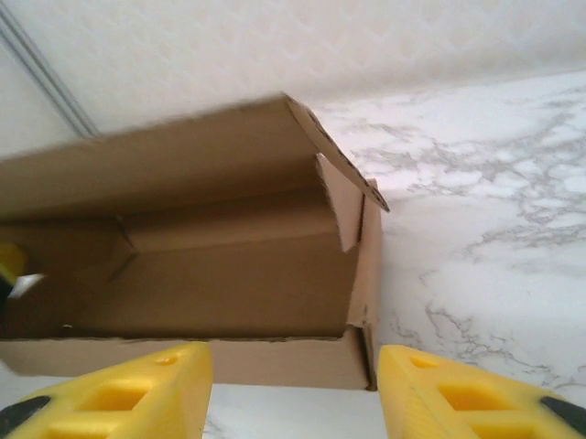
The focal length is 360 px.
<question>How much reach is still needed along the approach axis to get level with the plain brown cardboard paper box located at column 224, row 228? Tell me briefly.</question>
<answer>0.239 meters ahead.</answer>
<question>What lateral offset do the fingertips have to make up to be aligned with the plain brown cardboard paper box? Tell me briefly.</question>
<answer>I'd say 0.068 meters to the left.</answer>
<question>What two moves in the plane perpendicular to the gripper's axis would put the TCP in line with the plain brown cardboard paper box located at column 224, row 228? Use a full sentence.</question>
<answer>Move the gripper 0.068 meters to the left and 0.076 meters down.</answer>
